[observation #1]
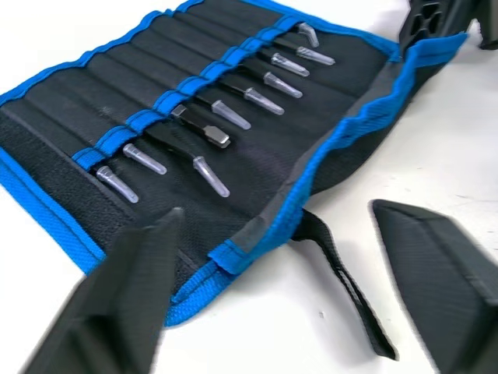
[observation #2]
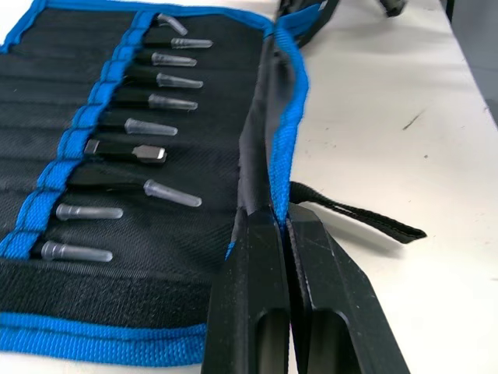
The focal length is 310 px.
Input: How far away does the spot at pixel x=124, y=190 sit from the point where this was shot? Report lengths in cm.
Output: 13.5 centimeters
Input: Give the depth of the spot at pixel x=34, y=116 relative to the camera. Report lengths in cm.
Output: 16.0 centimeters
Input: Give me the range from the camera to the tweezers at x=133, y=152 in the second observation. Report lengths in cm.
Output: 14.2 centimeters
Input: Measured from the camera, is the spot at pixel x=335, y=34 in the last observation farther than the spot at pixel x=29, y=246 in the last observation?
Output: yes
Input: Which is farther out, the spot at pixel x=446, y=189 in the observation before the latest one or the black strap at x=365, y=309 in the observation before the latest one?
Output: the spot at pixel x=446, y=189 in the observation before the latest one
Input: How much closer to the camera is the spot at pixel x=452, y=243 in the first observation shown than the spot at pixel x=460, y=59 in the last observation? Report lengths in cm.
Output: 13.9 centimeters
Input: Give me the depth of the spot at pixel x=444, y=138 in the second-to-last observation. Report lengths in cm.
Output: 16.3 centimeters
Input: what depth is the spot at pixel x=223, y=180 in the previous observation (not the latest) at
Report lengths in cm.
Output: 14.0 centimeters
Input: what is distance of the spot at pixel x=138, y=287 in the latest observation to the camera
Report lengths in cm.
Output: 11.2 centimeters
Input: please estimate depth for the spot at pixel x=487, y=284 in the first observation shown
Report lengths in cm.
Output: 5.7 centimeters
